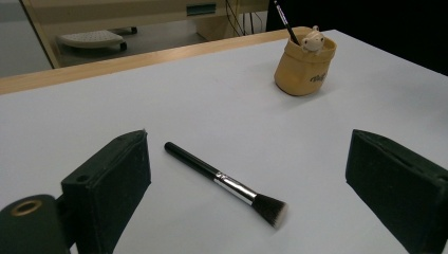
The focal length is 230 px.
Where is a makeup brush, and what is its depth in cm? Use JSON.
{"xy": [271, 209], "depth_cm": 21.0}
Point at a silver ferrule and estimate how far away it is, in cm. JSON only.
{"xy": [229, 183], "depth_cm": 23.1}
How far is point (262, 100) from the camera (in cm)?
36.2
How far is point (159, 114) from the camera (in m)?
0.32
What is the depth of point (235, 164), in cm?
26.2
